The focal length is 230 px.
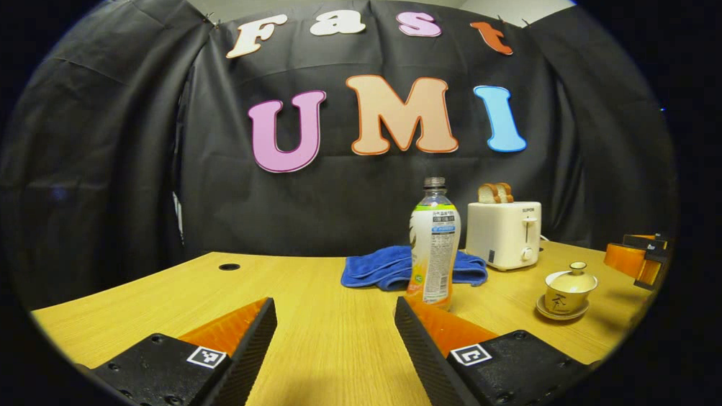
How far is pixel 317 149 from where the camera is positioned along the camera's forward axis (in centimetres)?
75.3

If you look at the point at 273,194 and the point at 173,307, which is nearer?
the point at 173,307

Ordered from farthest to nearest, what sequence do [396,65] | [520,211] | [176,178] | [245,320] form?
[396,65], [176,178], [520,211], [245,320]

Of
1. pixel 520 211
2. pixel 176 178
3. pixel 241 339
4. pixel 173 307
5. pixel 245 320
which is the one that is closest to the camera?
pixel 241 339

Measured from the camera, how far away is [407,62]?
28.55 inches

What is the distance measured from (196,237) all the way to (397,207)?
2.334ft

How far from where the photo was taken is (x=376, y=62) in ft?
2.364

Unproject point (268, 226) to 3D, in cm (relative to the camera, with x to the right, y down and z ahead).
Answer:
(-32.3, 9.5, 76.3)

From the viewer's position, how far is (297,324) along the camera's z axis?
0.903 ft

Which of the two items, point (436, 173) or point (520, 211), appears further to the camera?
point (436, 173)

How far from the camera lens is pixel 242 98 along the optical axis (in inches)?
29.87

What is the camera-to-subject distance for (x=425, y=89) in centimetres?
72.4

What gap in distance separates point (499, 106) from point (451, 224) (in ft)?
2.622

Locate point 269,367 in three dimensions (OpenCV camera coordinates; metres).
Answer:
(-0.090, 0.199, 0.170)

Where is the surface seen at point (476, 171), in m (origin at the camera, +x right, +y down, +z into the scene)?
(0.419, -0.126, 0.757)

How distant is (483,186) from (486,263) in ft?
0.800

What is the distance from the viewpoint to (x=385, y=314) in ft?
1.040

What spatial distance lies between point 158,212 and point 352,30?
109.9 cm

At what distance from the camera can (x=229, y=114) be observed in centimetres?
75.2

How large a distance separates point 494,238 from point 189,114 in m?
1.094

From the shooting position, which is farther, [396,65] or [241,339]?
[396,65]

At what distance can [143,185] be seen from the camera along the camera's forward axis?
0.481 m

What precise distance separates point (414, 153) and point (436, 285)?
1.891 ft
